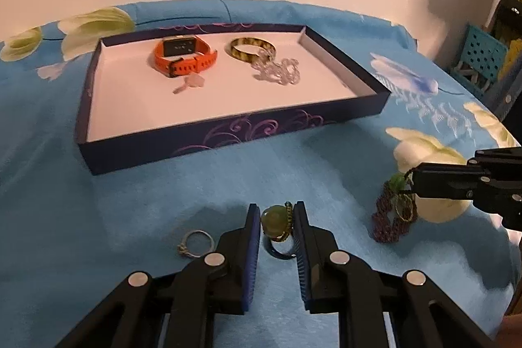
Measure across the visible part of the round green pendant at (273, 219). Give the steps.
Real span ≈ 1.7 cm
Opposite edges: (272, 205), (275, 238)
Apparent span = √((275 − 272)² + (238 − 205)²) = 33 px
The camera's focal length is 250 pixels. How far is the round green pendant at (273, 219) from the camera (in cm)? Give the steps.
Distance from the camera = focal length × real span / apparent span = 250 × 1.7 / 33 = 12.9 cm
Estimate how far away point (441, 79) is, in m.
0.43
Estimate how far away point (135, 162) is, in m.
0.16
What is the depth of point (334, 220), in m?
0.17
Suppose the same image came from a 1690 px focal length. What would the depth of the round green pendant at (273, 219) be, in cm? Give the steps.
Distance from the camera = focal length × real span / apparent span = 1690 × 1.7 / 33 = 87.1 cm
